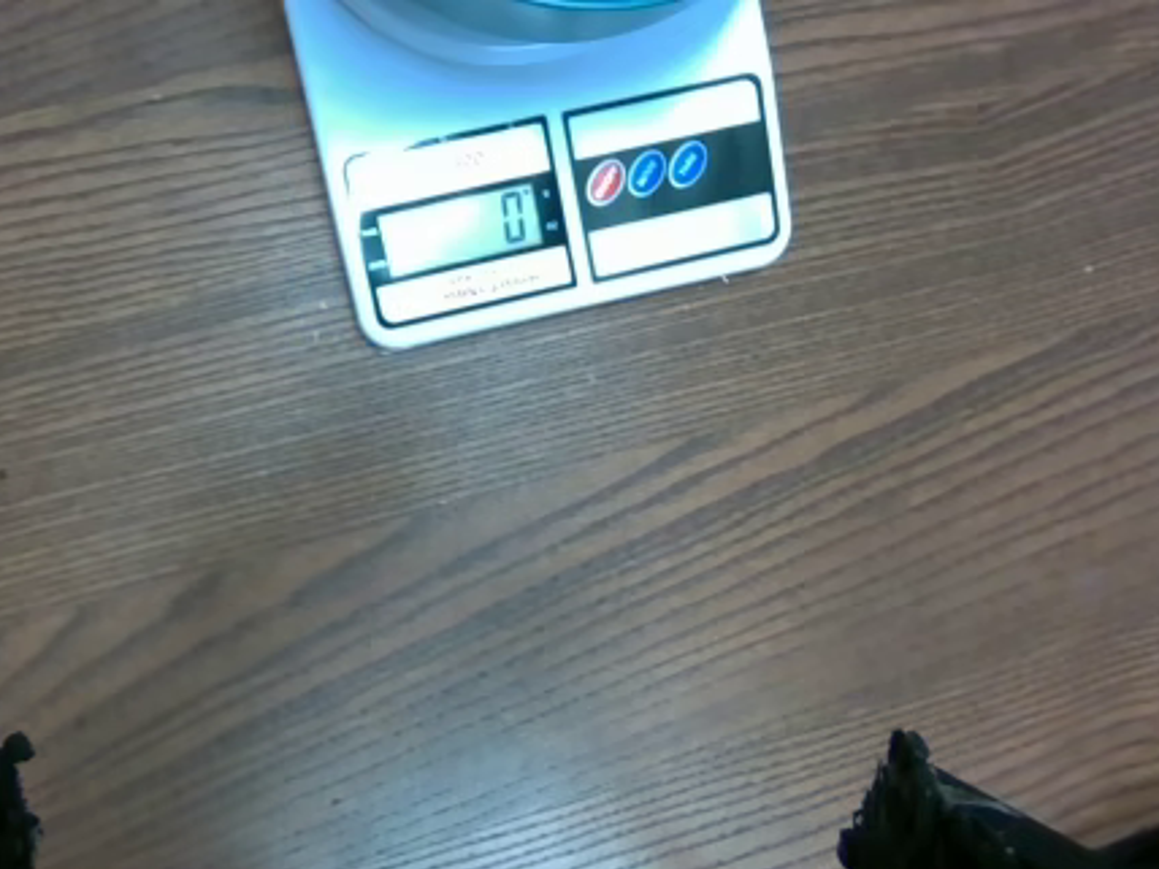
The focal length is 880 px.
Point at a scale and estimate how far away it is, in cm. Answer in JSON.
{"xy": [556, 180], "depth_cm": 29.0}
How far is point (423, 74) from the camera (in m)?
0.28
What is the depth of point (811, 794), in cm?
34.0
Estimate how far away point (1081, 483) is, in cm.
33.8
